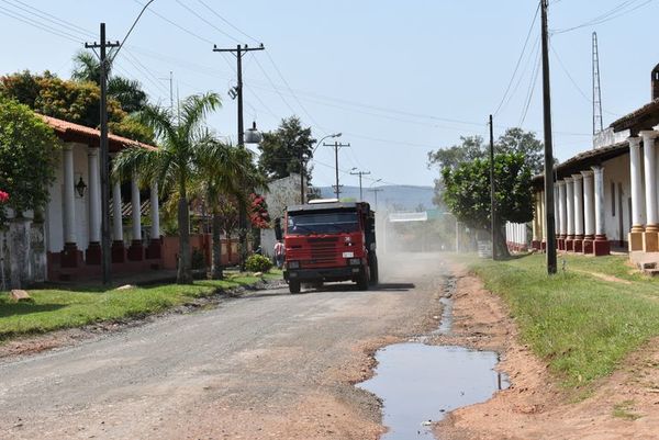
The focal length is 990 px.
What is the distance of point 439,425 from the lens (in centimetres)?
1013

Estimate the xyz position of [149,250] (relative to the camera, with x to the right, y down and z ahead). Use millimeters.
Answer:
(-8041, 1377, 44188)

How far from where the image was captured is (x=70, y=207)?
3512 centimetres

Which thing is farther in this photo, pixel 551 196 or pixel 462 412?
pixel 551 196

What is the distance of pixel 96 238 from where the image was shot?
124 feet

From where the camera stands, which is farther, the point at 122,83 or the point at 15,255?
the point at 122,83

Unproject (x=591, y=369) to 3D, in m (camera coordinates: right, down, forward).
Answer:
(2.89, 1.65, 10.89)

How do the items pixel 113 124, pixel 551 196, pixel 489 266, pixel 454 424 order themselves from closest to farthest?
pixel 454 424, pixel 551 196, pixel 489 266, pixel 113 124

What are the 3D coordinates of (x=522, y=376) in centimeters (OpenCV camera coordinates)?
(248, 202, 1270)

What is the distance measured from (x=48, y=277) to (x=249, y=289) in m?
7.20

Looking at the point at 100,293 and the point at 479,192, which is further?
the point at 479,192

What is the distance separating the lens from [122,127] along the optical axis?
49.8m

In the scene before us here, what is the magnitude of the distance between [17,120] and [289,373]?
18.6 metres

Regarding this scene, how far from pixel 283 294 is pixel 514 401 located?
2042 cm

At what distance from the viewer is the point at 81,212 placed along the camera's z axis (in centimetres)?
3916

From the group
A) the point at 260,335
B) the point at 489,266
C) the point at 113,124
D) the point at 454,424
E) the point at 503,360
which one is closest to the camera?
the point at 454,424

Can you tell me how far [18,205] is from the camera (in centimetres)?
2777

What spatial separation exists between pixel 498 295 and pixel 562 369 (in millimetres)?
14871

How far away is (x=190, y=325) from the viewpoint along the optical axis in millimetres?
20531

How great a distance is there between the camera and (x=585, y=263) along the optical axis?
33906 mm

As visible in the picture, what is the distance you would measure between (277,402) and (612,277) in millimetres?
19474

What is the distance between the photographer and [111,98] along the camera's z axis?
179 ft

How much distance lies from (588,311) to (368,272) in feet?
55.8
